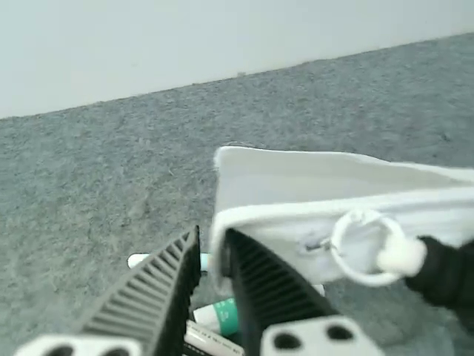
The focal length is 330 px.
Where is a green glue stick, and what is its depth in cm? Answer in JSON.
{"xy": [218, 317], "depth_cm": 19.1}
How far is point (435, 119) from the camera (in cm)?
30.1
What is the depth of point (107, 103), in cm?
35.8
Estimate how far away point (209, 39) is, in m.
0.413
